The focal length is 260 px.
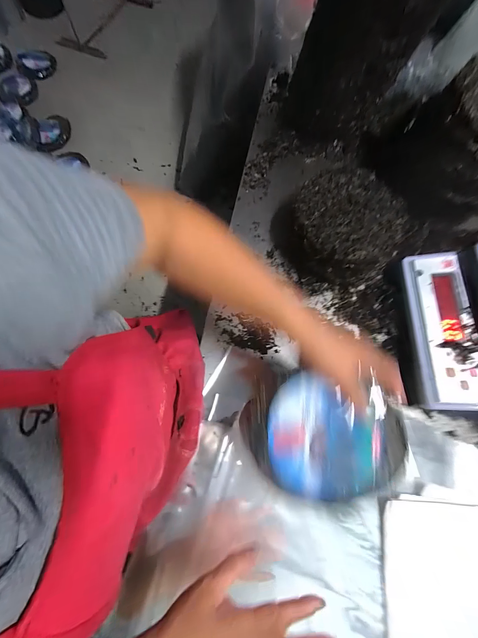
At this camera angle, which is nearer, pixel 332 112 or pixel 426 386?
pixel 426 386

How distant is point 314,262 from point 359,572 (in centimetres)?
51.4

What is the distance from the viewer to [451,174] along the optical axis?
1.606ft

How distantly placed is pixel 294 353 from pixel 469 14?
1067 millimetres

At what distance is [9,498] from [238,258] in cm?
26.7

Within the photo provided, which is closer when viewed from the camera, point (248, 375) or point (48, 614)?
point (48, 614)

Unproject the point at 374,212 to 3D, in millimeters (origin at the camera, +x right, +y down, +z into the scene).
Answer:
(256, -202, 494)

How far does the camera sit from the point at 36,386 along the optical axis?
161 mm

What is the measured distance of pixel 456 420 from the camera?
0.476m

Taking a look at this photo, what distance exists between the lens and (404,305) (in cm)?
50.3

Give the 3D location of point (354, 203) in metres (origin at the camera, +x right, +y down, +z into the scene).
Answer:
(0.223, -0.223, 0.503)

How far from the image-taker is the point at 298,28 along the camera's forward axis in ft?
2.360

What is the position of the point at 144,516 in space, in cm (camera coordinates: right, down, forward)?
(-13.5, 28.2, 37.3)

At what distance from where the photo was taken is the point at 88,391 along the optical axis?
0.636 ft

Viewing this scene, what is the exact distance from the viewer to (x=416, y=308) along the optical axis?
490 mm

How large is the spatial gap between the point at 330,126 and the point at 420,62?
21.11 inches

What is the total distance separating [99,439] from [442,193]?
0.694 meters

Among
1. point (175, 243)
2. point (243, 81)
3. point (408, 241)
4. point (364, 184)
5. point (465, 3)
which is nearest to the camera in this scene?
point (175, 243)

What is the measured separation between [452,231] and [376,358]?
0.472 metres

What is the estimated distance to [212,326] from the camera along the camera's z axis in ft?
1.669

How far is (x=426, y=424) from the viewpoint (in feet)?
1.550

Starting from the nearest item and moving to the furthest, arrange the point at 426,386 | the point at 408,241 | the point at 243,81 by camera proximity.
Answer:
the point at 426,386 → the point at 408,241 → the point at 243,81
